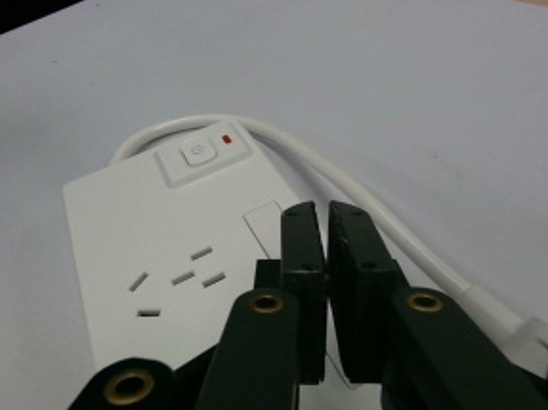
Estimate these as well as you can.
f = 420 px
**Now determine: pixel (96, 107) or the white power strip at pixel (140, 239), which is farther from the camera? If something is missing from the image, reply "missing".**
pixel (96, 107)

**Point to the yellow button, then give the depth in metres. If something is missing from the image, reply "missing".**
missing

**Where in the image can you see a switch button? If something is missing from the image, reply "missing".**
(197, 153)

